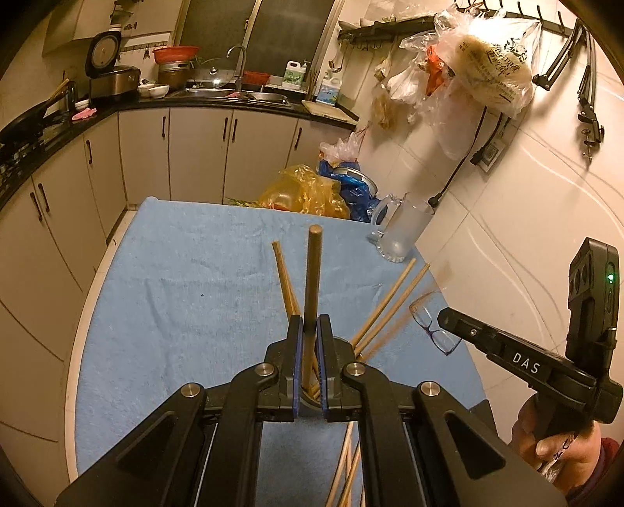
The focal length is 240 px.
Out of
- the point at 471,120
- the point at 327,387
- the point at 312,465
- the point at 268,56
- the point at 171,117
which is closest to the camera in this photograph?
the point at 327,387

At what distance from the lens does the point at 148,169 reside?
3.826 feet

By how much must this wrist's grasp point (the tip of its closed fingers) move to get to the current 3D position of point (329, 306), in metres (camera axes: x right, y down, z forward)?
(0.033, 0.045, 0.276)

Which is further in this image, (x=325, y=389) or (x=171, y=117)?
(x=171, y=117)

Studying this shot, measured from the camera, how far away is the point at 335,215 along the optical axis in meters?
0.877

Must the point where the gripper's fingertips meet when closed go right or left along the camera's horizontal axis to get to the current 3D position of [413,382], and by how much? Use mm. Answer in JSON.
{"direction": "right", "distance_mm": 175}

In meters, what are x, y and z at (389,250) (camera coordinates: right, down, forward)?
(0.186, -0.021, 0.541)

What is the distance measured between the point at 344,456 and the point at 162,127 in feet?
5.028

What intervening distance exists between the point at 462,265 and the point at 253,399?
0.705 meters

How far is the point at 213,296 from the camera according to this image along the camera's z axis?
35.2 cm

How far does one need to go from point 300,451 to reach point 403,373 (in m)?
0.212

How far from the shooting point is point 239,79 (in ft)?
4.035

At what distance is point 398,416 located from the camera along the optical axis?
0.172 feet

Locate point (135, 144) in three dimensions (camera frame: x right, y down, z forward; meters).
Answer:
(-1.028, -0.684, 1.015)

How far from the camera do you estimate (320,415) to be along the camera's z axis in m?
0.274

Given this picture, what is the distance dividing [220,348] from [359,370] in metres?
0.280

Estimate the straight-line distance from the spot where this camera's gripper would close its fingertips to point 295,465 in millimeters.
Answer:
234

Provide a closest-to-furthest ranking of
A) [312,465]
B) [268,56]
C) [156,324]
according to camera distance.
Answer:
[312,465]
[156,324]
[268,56]

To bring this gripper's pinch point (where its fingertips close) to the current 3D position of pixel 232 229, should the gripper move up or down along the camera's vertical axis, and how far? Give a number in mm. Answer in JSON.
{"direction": "up", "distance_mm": 97}

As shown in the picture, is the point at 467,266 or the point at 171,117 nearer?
the point at 467,266

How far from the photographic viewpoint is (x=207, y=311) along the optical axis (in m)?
0.332

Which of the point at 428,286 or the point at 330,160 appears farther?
the point at 330,160

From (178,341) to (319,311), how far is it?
0.749 ft

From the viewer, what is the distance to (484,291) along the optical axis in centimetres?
51.6

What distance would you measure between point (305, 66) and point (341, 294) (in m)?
1.734

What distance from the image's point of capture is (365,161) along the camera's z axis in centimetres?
114.3

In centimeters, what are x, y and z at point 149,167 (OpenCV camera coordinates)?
(-99.3, -57.2, 116.1)
